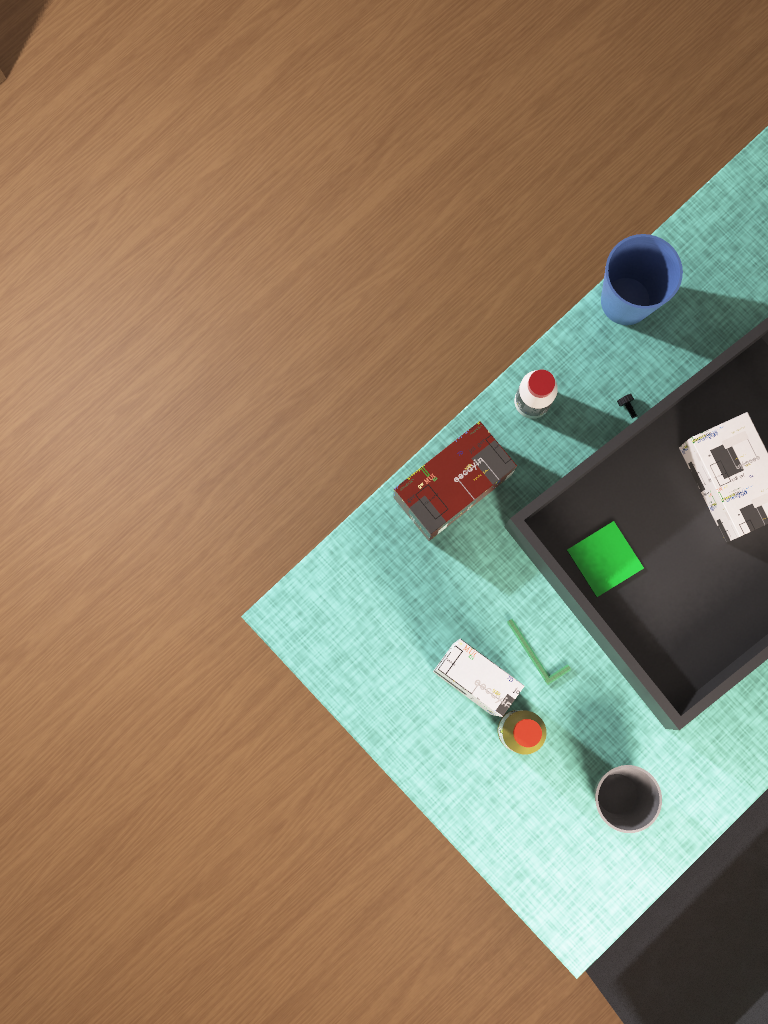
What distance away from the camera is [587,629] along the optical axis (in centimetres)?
154.5

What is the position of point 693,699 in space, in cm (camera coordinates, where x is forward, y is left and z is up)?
(150.6, -35.2, -21.3)

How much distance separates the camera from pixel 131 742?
2.389 m

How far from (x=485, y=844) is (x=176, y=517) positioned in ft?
3.658

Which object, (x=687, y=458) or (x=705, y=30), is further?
(x=705, y=30)

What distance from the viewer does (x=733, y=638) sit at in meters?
1.550

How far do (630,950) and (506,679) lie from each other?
37.58 inches

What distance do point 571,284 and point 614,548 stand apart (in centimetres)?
106.0

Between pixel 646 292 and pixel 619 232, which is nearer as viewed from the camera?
pixel 646 292

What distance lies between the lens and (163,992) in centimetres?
232.9

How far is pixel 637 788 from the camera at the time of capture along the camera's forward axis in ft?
4.983

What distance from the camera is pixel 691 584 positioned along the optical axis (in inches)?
61.35

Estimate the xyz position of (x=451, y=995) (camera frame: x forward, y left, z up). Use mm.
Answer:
(2328, -119, -851)

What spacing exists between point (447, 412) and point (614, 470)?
3.013ft

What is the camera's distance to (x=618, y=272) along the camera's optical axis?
1586mm

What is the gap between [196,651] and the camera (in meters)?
2.411

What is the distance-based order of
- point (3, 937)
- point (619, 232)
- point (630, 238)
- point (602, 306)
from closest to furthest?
1. point (630, 238)
2. point (602, 306)
3. point (3, 937)
4. point (619, 232)
